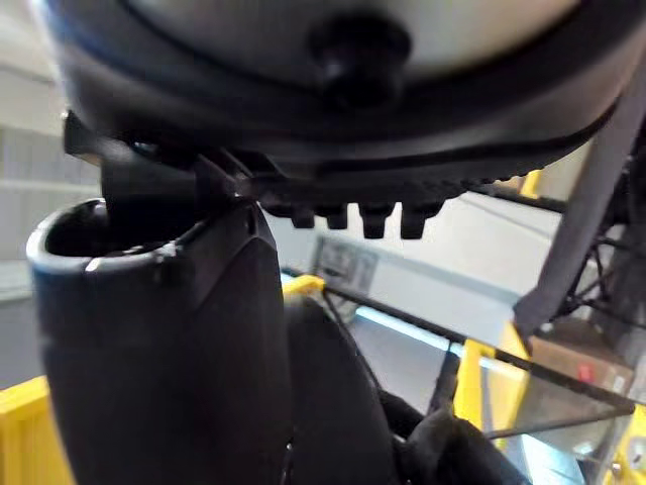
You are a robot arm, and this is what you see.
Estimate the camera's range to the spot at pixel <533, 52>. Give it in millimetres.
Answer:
~47 mm
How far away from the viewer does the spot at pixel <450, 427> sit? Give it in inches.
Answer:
~4.2 in
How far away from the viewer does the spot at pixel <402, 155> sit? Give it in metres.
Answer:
~0.061 m
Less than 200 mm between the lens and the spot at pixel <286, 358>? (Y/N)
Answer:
Y
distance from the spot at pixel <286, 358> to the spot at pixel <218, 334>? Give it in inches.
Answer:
~1.0 in
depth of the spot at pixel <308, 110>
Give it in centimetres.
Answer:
~5.3 cm
